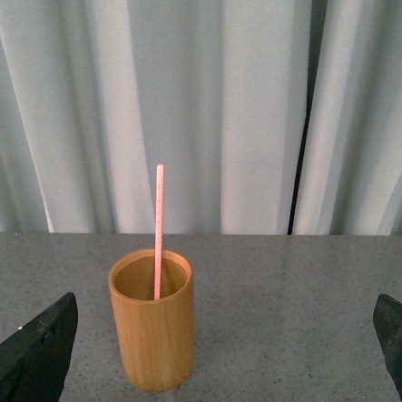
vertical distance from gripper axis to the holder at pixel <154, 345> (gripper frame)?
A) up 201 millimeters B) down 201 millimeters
B) down 201 millimeters
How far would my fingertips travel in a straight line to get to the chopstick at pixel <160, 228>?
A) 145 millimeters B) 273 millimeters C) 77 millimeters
B) 273 millimeters
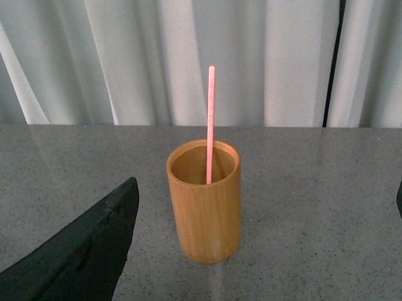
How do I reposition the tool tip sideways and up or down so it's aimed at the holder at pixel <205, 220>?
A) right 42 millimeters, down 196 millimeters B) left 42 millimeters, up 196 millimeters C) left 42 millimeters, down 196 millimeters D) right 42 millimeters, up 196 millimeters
C) left 42 millimeters, down 196 millimeters
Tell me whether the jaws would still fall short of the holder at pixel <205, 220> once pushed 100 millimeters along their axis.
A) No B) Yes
B) Yes
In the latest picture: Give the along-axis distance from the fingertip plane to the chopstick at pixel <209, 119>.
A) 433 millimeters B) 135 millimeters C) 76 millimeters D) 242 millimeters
D) 242 millimeters
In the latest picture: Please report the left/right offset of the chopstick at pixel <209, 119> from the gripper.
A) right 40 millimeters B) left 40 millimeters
B) left 40 millimeters
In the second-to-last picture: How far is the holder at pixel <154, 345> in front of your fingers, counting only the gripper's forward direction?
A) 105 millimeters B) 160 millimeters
B) 160 millimeters
